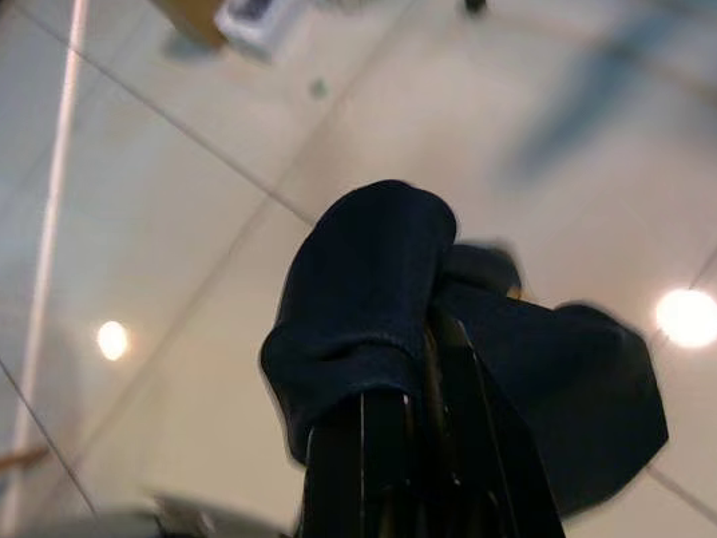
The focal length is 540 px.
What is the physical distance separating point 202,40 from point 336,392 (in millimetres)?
1054

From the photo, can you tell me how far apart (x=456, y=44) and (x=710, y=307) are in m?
0.511

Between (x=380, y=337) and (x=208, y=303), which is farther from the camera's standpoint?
(x=208, y=303)

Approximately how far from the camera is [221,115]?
97.5 centimetres

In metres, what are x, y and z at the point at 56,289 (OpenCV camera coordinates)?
(-0.564, 0.038, 1.011)

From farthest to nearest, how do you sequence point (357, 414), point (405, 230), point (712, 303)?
point (712, 303), point (405, 230), point (357, 414)

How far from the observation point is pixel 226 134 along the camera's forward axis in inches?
37.82

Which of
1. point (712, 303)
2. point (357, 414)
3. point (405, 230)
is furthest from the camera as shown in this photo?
point (712, 303)

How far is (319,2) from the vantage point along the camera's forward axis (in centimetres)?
94.5

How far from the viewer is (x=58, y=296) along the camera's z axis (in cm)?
100.4

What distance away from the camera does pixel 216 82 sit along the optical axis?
3.286 ft

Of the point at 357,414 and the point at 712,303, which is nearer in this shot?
the point at 357,414

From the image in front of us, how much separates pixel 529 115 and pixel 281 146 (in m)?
0.400

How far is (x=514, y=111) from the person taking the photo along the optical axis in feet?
2.557

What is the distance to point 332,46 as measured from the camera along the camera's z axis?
91.8cm

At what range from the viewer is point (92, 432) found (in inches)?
35.49

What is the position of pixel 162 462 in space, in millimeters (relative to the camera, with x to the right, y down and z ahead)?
(-300, 295, 840)

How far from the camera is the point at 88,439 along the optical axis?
0.902 m

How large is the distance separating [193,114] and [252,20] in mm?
204

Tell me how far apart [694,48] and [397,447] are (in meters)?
0.885

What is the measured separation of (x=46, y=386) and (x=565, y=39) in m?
1.028

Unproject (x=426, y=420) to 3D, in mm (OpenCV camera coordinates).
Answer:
(9, 21, 77)

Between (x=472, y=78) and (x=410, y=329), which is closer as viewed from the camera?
(x=410, y=329)
